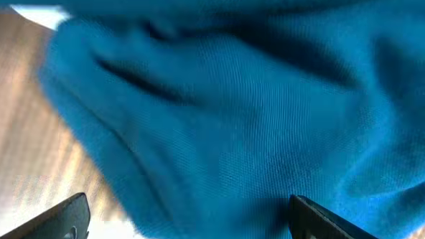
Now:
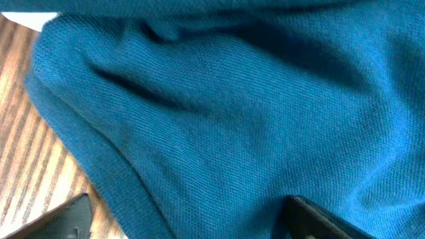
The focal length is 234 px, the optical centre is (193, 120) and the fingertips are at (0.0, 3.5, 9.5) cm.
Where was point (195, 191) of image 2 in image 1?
[192, 179]
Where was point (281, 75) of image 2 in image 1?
[273, 71]
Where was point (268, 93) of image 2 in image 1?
[261, 88]
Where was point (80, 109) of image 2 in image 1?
[88, 101]
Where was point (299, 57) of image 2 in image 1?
[289, 55]
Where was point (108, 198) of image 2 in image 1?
[112, 183]
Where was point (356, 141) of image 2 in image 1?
[343, 133]
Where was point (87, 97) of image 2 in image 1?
[94, 90]
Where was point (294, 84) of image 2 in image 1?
[284, 79]
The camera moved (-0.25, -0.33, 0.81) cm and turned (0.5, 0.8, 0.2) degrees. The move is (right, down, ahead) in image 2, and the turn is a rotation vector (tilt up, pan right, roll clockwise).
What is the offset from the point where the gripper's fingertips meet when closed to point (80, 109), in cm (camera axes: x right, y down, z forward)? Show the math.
Same point in image 1: (88, 101)
Lens distortion: small
Without the rotation = (88, 101) rotated by (-0.5, -0.8, -0.2) degrees = (84, 103)
Parallax in y = 103 - 109 = -6 px, too small to triangulate
Estimated depth ≈ 8.4 cm
Right of the camera = (x - centre x) * depth / focal length = (80 - 193) * 8.4 / 234 = -4.1 cm
Down from the camera = (y - centre y) * depth / focal length = (109 - 120) * 8.4 / 234 = -0.4 cm
Offset = (right, down, depth) - fingertips = (-4.1, -0.4, 8.4) - (0.0, 3.5, 9.5) = (-4.1, -3.9, -1.1) cm
Would closing now pinch that exact spot? no
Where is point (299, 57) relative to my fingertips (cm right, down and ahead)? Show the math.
Same point in image 1: (289, 55)
Lens distortion: small
Without the rotation = (289, 55) rotated by (-0.5, -0.8, -0.2) degrees = (285, 57)
Parallax in x = 285 - 299 = -14 px
Pixels from centre = 285 - 193 = 92 px
Depth = (focal length * move right - pixels from centre * move ahead) / parallax = (234 * (-0.25) - 92 * 0.81) / (-14) = (-58.5 - 74.52) / (-14) = -133.02 / (-14) = 9.5 cm
Right of the camera = (x - centre x) * depth / focal length = (299 - 193) * 9.5 / 234 = 4.3 cm
Down from the camera = (y - centre y) * depth / focal length = (57 - 120) * 9.5 / 234 = -2.6 cm
Offset = (right, down, depth) - fingertips = (4.3, -2.6, 9.5) - (0.0, 3.5, 9.5) = (4.3, -6.1, 0.0) cm
Would closing now pinch that exact spot? no
